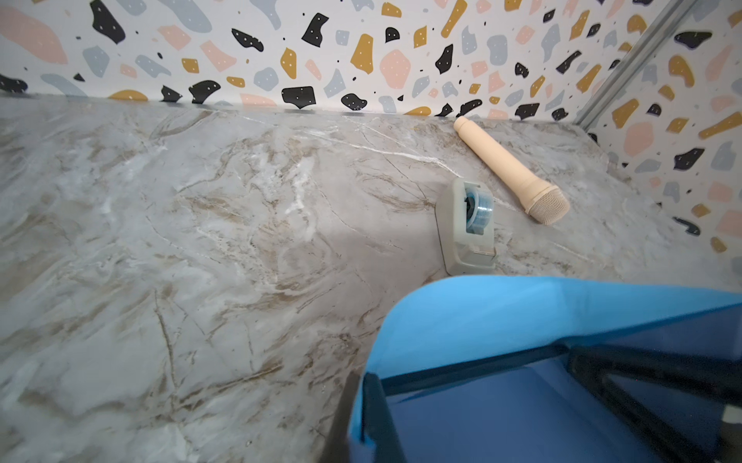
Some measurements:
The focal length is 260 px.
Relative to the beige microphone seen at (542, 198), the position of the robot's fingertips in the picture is lower.
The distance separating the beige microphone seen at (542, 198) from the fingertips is 0.38 m.
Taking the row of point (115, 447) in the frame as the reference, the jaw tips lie above it.
